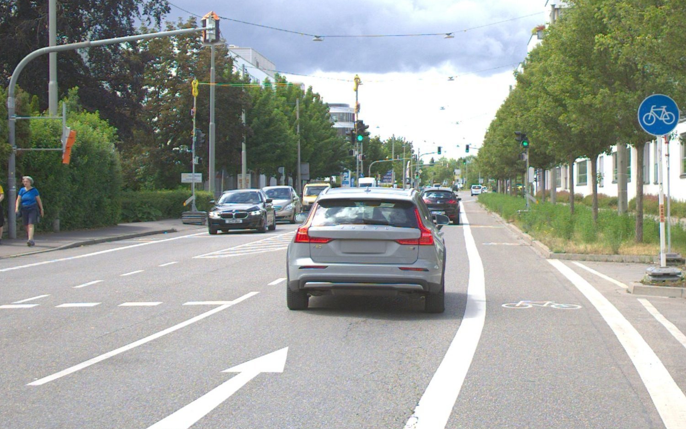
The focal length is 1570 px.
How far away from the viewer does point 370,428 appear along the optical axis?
9516mm

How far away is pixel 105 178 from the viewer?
51617 mm

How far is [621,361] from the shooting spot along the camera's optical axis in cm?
1328

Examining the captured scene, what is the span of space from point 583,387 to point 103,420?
370 cm

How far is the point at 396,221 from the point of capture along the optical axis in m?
17.2

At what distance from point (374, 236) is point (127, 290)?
633 centimetres

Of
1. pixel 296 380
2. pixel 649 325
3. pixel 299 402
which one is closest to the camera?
pixel 299 402

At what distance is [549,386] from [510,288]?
11510mm

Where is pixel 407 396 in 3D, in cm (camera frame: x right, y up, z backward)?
(45, -126, -1094)

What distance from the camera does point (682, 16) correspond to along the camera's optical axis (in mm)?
20870

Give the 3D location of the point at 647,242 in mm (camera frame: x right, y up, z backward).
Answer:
(6399, -577, -32749)

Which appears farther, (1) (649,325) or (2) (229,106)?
(2) (229,106)

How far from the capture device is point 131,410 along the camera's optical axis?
1027 centimetres

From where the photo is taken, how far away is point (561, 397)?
1097 centimetres

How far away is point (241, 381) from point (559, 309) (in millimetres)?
8156

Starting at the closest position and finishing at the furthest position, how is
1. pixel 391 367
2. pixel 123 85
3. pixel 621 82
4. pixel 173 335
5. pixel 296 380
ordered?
pixel 296 380 → pixel 391 367 → pixel 173 335 → pixel 621 82 → pixel 123 85

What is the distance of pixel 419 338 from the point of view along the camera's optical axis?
15218 millimetres

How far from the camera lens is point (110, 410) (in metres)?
10.4

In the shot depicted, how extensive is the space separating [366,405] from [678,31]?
1159 centimetres

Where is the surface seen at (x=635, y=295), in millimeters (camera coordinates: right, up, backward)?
(4046, -1108, -21577)

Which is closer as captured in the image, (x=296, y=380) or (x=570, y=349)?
(x=296, y=380)

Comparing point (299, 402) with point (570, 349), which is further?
point (570, 349)

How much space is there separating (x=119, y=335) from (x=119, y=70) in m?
53.5
